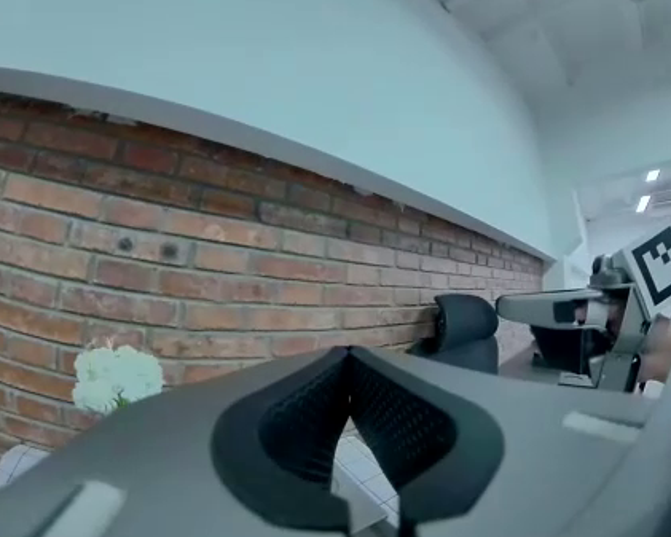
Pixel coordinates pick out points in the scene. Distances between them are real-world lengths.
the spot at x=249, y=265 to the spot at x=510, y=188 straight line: 122 cm
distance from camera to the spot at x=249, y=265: 49 cm
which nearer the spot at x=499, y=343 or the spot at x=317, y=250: the spot at x=317, y=250
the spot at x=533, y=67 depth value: 133 cm
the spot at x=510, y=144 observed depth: 108 cm
